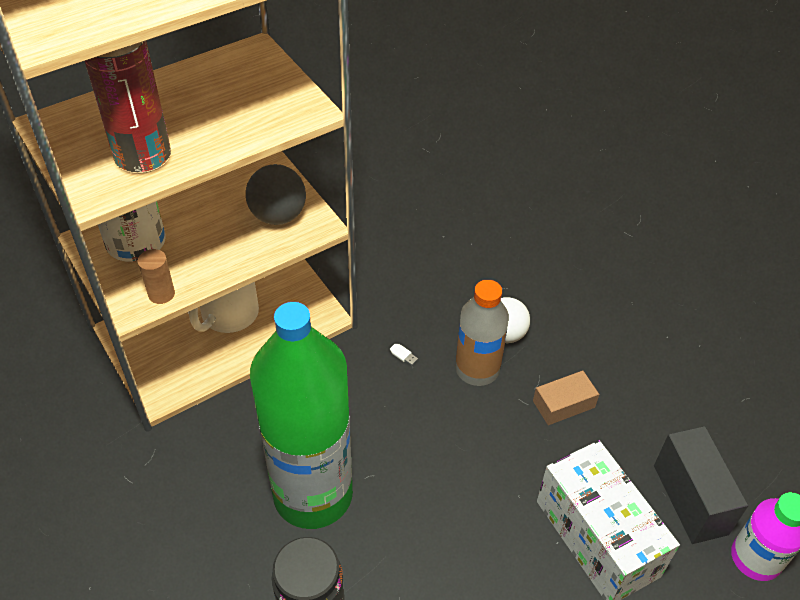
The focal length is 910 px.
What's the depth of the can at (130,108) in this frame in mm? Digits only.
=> 783
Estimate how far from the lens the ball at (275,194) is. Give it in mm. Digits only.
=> 981
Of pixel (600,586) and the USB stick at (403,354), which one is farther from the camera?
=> USB stick at (403,354)
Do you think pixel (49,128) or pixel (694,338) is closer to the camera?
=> pixel (49,128)
